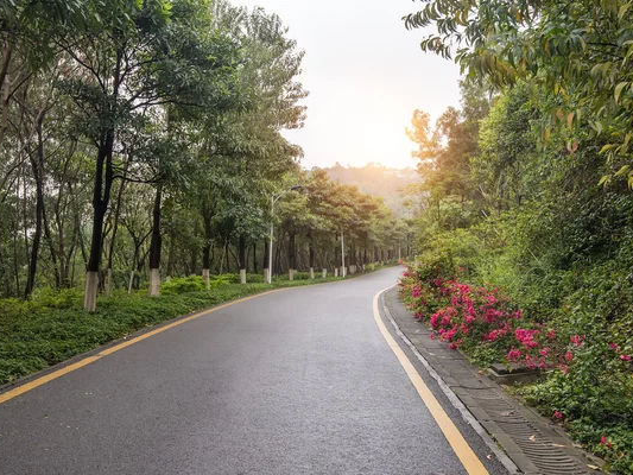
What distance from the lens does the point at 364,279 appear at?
37.2 meters

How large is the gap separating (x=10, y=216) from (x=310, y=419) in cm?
1886

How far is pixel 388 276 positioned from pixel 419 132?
18.0 meters

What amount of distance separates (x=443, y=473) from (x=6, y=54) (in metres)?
11.7

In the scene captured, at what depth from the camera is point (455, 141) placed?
27635 mm

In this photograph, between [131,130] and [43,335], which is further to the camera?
[131,130]

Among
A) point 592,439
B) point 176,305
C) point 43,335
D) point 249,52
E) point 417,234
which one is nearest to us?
point 592,439

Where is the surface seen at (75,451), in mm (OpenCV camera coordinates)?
(-1622, 1441, 3144)

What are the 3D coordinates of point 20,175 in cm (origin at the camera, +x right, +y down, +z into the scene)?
(-1134, -239, 1786)

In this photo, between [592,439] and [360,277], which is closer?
[592,439]

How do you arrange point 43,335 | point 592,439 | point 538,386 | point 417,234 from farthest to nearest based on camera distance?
1. point 417,234
2. point 43,335
3. point 538,386
4. point 592,439

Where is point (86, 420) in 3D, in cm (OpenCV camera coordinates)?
(-184, 146, 373)

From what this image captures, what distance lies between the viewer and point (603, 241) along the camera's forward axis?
324 inches

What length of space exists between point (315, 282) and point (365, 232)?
11792 millimetres

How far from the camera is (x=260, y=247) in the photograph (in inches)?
1741

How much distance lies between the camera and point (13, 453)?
3093 millimetres

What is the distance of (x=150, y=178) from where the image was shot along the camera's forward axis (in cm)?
1211

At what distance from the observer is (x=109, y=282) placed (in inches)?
551

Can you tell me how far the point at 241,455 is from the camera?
3170mm

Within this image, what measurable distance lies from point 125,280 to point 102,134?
58.3 ft

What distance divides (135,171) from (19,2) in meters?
6.73

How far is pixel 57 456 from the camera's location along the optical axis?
306 centimetres
